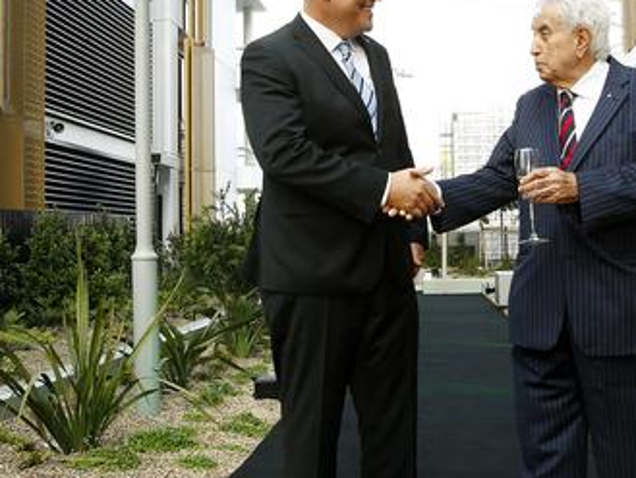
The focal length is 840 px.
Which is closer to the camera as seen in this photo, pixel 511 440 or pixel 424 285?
pixel 511 440

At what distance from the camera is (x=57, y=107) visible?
16.7 metres

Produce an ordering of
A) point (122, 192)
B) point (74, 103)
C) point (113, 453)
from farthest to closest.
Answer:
point (122, 192) → point (74, 103) → point (113, 453)

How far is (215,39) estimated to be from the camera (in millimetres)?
26102

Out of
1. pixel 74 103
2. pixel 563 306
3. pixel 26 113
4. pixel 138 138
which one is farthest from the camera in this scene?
pixel 74 103

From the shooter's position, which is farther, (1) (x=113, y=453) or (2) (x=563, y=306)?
(1) (x=113, y=453)

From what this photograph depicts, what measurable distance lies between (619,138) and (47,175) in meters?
14.6

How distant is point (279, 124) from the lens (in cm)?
254

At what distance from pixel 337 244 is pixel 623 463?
3.53 feet

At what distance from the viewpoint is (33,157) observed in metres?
13.2

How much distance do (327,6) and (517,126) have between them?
718mm

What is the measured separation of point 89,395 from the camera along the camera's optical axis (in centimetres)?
472

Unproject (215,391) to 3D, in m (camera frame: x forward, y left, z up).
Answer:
(6.35, 0.75, -1.13)

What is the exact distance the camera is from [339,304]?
2.61 m

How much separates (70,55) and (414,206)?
52.5 ft

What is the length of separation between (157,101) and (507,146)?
63.5 feet

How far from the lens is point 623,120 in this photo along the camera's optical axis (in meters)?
2.46

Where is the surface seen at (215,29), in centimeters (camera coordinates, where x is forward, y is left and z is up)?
(2590, 296, 616)

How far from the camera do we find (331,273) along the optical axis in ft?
8.39

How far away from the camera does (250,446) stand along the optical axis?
16.5ft

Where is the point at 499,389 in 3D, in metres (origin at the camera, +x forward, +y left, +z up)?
(6.66, -1.47, -1.22)

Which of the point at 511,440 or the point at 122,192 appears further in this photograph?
the point at 122,192

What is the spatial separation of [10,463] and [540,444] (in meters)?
2.97
